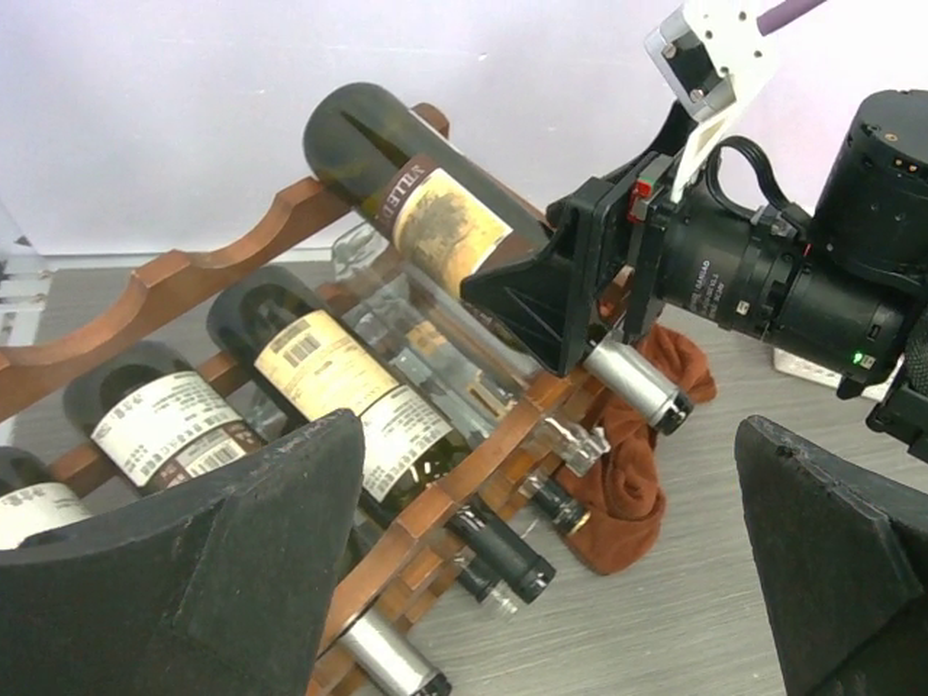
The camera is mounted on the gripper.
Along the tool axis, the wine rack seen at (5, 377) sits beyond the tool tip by 10 cm.
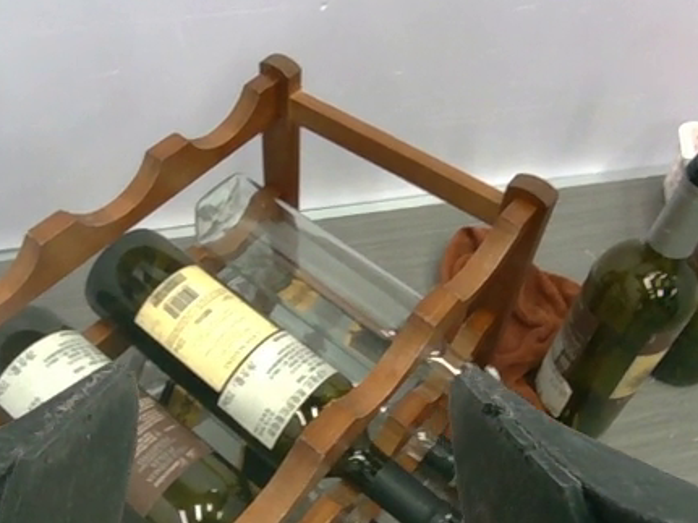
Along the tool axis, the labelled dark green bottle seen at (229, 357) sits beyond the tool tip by 17 cm.
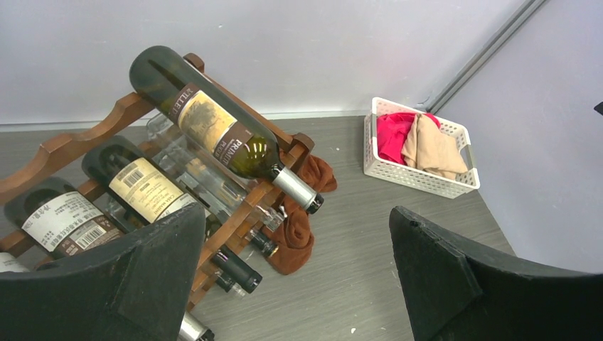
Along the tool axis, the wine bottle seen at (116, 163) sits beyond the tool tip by 19 cm.
